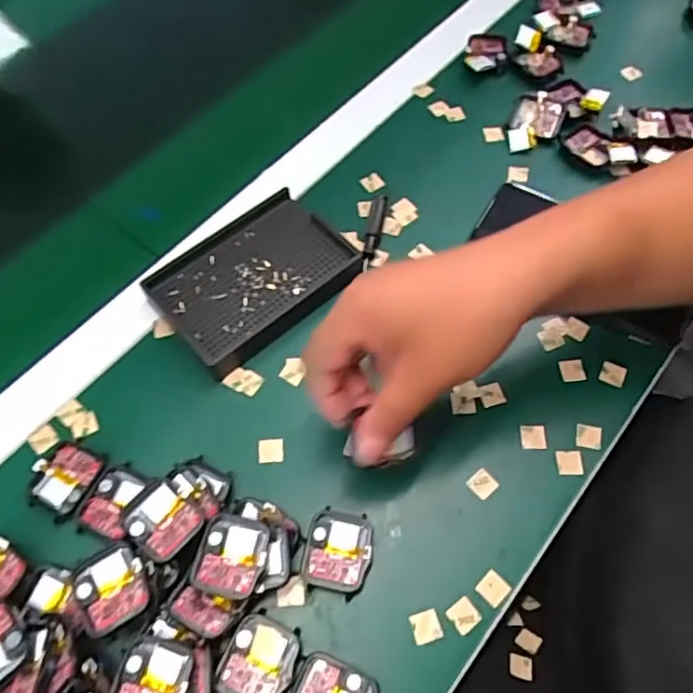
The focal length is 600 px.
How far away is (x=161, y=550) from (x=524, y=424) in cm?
23.8

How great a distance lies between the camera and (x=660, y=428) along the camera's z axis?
379 millimetres

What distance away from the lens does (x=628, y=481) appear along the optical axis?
1.253 feet

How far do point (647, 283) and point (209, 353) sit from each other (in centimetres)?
27.4

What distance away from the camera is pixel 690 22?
1.900ft

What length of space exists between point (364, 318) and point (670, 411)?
221 millimetres

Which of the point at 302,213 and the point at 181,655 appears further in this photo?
the point at 302,213

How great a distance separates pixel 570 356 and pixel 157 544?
29.4 centimetres

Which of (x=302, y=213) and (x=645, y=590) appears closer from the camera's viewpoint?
(x=645, y=590)

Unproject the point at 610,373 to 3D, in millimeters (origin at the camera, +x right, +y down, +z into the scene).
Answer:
(181, 19, 414)

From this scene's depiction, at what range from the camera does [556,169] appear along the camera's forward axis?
501 millimetres

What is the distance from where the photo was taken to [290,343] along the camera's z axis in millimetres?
428

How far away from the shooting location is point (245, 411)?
420 mm

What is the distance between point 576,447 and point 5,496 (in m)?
0.365

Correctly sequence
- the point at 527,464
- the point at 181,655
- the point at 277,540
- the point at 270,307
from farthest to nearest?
the point at 270,307, the point at 527,464, the point at 277,540, the point at 181,655

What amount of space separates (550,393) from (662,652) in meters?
0.168

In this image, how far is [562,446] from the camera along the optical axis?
39.4 centimetres

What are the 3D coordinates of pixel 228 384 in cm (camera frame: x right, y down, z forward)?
(-8.2, 2.6, 41.8)

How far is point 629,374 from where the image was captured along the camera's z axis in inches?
16.29

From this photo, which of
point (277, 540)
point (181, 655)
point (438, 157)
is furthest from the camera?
point (438, 157)

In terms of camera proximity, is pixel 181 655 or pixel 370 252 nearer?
pixel 181 655

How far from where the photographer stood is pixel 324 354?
0.323 meters

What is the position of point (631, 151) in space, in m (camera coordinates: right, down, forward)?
(0.232, -0.158, 0.491)
